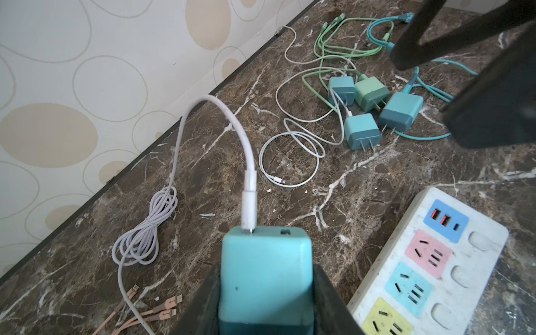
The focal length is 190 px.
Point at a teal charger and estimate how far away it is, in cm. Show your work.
Position in the image: (267, 305)
Edges: (220, 280), (312, 280)
Size in the image = 312 - 220 = 92 px
Physical size ≈ 3.8 cm
Depth = focal length × physical size / size in the image = 190 × 3.8 / 92 = 7.8 cm
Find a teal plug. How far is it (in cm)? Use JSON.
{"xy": [402, 107], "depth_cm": 27.5}
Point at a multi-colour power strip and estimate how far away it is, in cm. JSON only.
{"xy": [419, 291], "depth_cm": 18.6}
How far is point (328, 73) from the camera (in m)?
0.381
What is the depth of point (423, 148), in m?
0.279
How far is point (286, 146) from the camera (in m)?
0.323
